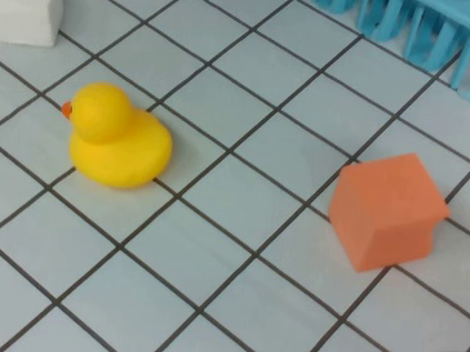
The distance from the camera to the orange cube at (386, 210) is 13.1 inches.
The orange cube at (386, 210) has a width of 2.0 inches.
